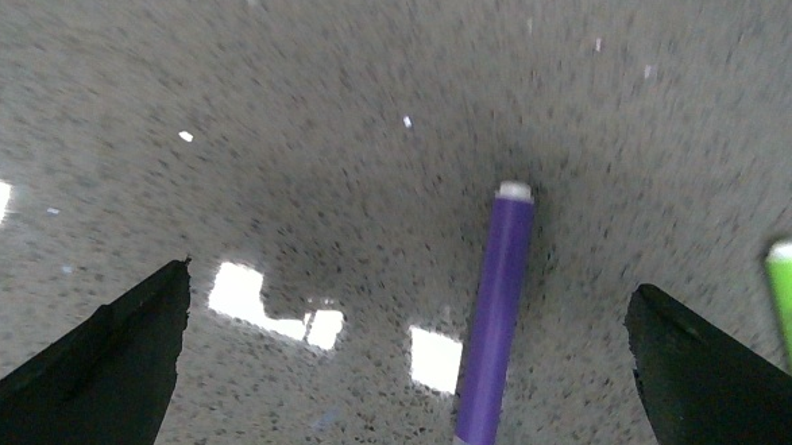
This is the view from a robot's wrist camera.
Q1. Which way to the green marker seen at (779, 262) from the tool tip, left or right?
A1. right

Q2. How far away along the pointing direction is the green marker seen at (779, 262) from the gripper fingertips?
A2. 84 mm

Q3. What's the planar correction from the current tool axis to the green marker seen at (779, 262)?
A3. right: 154 mm, then down: 66 mm

